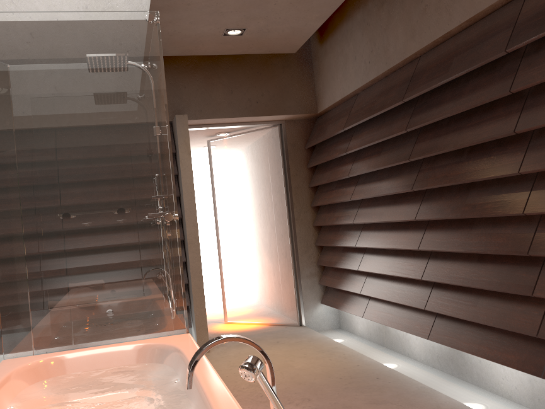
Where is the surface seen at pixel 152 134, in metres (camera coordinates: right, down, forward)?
(-0.63, -0.36, 2.91)

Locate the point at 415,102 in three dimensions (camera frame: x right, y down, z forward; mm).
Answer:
(920, -657, 3625)

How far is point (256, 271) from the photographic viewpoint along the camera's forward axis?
18.6ft

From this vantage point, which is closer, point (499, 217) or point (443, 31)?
point (499, 217)

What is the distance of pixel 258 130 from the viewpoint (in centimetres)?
561

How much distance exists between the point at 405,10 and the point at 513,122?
1301 millimetres

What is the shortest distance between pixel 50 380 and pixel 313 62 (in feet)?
12.3

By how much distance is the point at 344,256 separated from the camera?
487 centimetres

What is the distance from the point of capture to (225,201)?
5.88m

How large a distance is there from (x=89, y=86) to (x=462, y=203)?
2.09 meters

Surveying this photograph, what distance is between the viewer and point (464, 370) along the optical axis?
349cm

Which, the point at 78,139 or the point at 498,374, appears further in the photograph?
the point at 498,374

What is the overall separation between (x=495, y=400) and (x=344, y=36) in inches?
114

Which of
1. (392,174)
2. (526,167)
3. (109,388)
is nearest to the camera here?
(109,388)

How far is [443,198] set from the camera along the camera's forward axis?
3335 millimetres

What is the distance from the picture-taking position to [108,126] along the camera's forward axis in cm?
285

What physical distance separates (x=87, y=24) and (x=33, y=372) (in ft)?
5.65

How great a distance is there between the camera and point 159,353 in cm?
266

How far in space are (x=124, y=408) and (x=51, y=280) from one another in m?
1.00

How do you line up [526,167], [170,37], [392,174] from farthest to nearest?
[170,37] → [392,174] → [526,167]

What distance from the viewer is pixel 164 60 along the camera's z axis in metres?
4.92

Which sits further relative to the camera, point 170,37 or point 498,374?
point 170,37

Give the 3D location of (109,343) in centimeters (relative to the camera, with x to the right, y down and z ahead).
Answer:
(-82, 70, 279)
